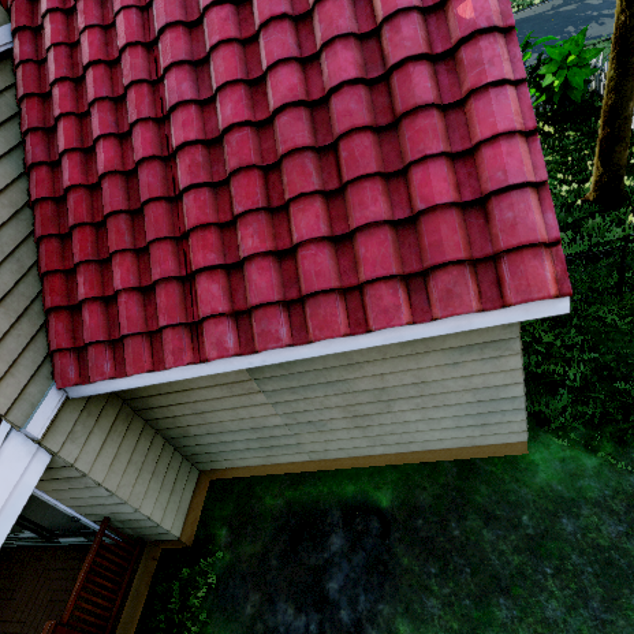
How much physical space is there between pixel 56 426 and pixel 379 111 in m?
4.74

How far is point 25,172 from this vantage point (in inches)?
204

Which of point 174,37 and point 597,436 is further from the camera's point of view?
point 597,436

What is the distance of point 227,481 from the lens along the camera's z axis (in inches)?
285

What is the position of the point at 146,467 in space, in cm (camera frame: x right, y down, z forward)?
(-240, 213, 605)

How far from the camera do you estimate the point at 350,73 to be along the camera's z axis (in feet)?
12.6

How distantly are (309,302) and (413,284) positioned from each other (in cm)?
92

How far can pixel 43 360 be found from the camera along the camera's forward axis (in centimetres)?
490

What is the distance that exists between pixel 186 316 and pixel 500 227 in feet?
9.79

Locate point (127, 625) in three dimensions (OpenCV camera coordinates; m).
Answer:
(-2.62, 4.27, 5.89)

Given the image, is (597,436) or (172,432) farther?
(172,432)

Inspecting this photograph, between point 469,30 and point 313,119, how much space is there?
1413mm

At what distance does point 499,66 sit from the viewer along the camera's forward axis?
3.49 meters

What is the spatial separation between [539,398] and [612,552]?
6.87 feet

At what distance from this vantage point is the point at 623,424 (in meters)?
5.72

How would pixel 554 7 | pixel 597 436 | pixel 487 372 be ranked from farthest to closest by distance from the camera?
1. pixel 554 7
2. pixel 597 436
3. pixel 487 372

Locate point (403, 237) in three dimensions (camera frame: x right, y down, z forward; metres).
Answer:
(0.73, -0.68, 3.76)

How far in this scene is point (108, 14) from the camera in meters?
4.87

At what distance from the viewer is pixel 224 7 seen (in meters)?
4.32

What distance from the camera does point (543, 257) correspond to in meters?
3.36

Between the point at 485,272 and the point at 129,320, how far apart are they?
3476mm

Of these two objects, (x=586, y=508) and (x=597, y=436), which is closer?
(x=586, y=508)

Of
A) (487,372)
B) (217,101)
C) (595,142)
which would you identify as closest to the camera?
(217,101)
